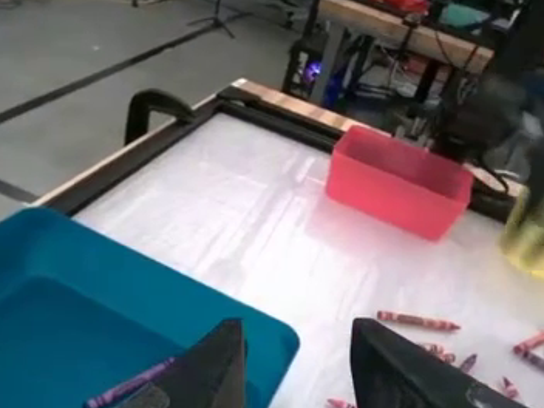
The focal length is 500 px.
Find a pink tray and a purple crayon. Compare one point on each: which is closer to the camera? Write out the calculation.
Pink tray: at (396, 181), depth ≈ 69.1 cm
Purple crayon: at (95, 401), depth ≈ 36.5 cm
Comparison: 36.5 < 69.1
Closer to the camera: purple crayon
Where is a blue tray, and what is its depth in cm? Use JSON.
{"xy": [42, 312], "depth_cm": 41.9}
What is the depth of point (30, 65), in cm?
278.7
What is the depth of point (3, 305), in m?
0.41
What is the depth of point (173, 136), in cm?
73.3
